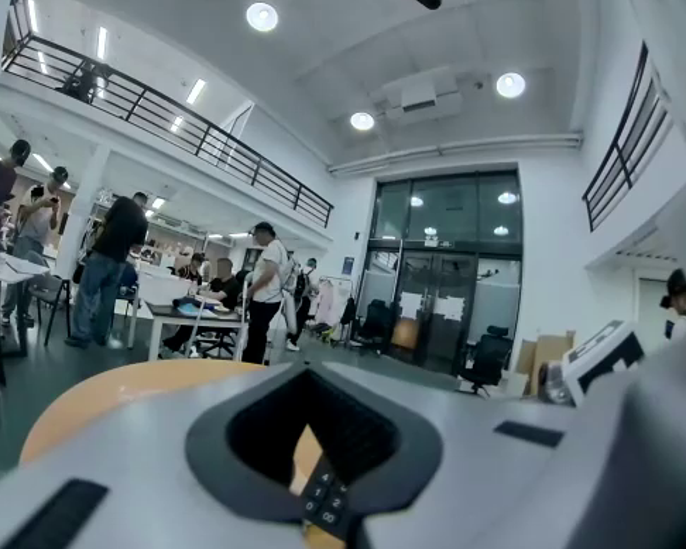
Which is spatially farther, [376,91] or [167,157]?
[376,91]

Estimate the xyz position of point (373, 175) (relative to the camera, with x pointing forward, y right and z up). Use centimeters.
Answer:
(514.0, 82.6, 251.3)

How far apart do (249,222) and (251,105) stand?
8.537 feet

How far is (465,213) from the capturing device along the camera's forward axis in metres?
4.217

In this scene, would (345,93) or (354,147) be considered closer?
(345,93)

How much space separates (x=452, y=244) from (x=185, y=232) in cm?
501.2

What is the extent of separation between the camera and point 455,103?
3.113m

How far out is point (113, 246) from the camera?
1.267m

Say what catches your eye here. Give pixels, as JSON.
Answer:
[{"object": "calculator", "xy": [325, 500]}]

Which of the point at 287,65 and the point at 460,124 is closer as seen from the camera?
the point at 287,65

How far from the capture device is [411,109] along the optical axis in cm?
307.6

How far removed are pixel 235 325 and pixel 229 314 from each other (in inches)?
6.41

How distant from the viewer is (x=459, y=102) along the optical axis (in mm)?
3060

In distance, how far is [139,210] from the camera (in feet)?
4.849

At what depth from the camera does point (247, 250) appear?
6.137m

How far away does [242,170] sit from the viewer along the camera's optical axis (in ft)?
11.450

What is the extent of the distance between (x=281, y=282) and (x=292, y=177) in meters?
3.282

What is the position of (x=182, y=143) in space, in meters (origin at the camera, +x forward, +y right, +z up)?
(2.663, -2.739, 2.295)
